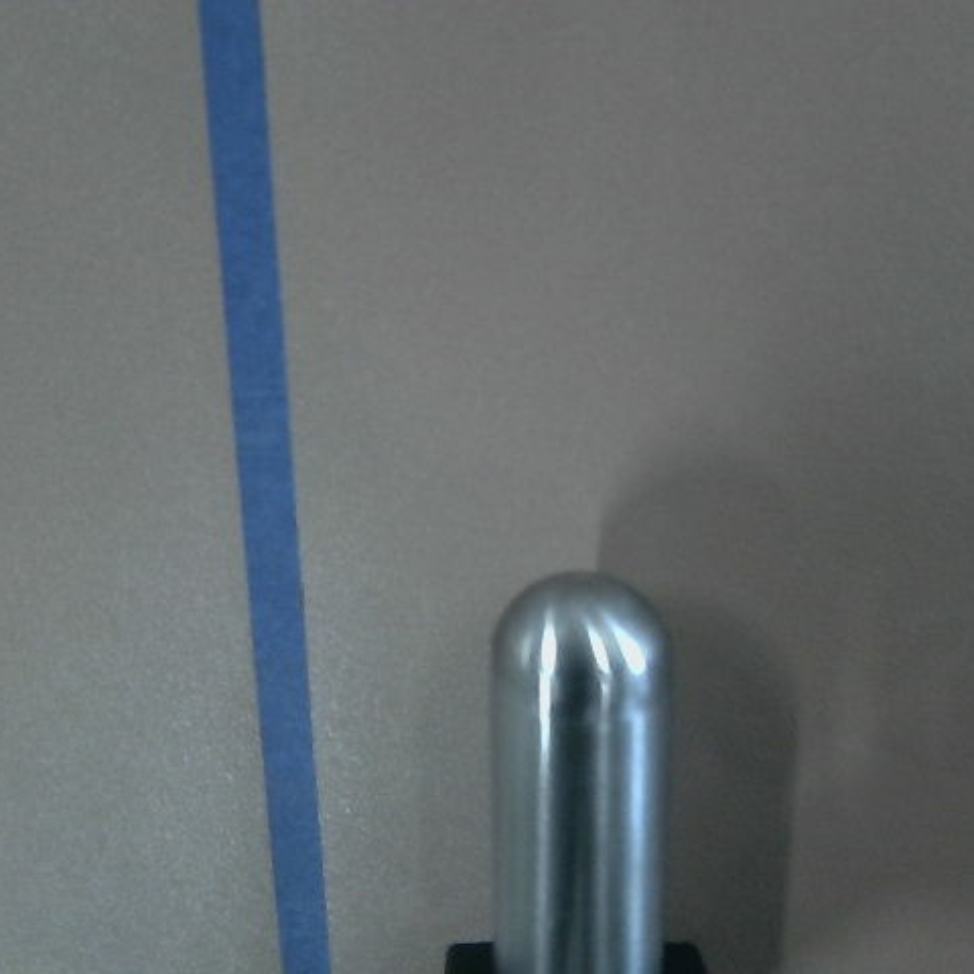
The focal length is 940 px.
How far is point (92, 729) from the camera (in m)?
0.173
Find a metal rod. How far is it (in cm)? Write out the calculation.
Location: (581, 660)
Endpoints: (494, 773), (664, 773)
Apparent span = 664 - 494 = 170 px
Real span ≈ 2.3 cm
Distance = focal length * real span / apparent span = 940 * 2.3 / 170 = 12.7 cm
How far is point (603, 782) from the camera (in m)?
0.122
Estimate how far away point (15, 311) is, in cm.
15.7
